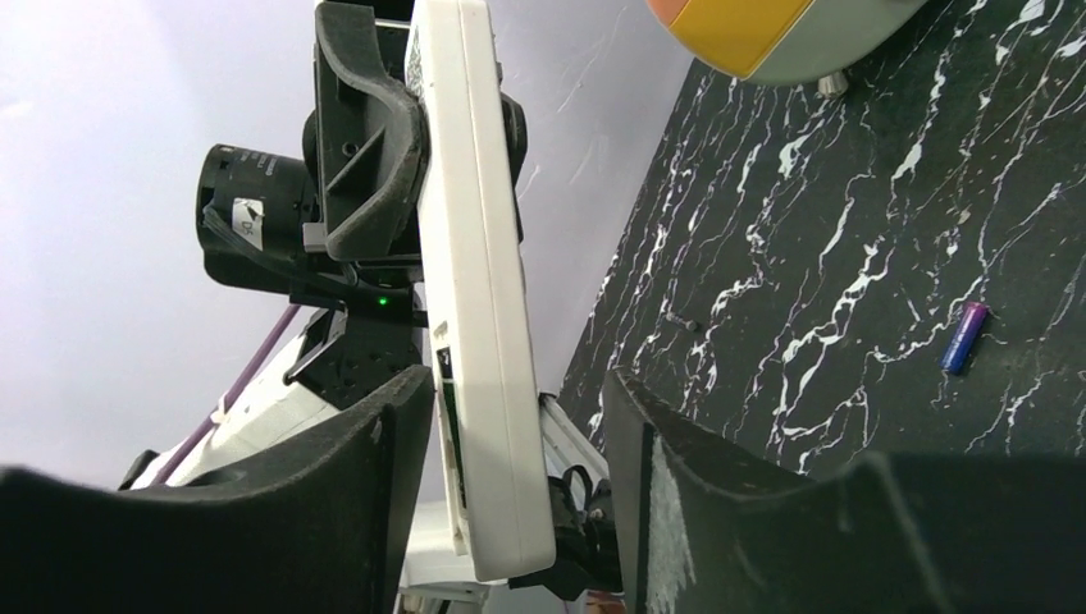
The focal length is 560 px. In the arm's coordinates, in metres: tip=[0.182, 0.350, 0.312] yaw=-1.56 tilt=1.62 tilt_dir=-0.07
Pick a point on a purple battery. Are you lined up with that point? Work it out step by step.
Purple battery: pixel (975, 312)
Going straight down, the gripper lands at: (514, 378)
Gap right in the picture ≈ 0.031 m
Gap up in the picture ≈ 0.132 m
Picture right, in the arm's axes = (cos(yaw), sin(yaw)) = (cos(-1.56), sin(-1.56)) = (0.011, -1.000)
Picture up, in the arm's axes = (-sin(yaw), cos(yaw)) = (1.000, 0.011)
Move = gap right * picture right + gap up * picture up = 0.031 * (0.011, -1.000) + 0.132 * (1.000, 0.011) = (0.132, -0.030) m
Target = tip + move = (0.182, 0.350) + (0.132, -0.030) = (0.314, 0.320) m
Length of the move = sqrt(0.132^2 + (-0.030)^2) = 0.135 m
Lined up (within 0.02 m)? 0.135 >= 0.02, so no
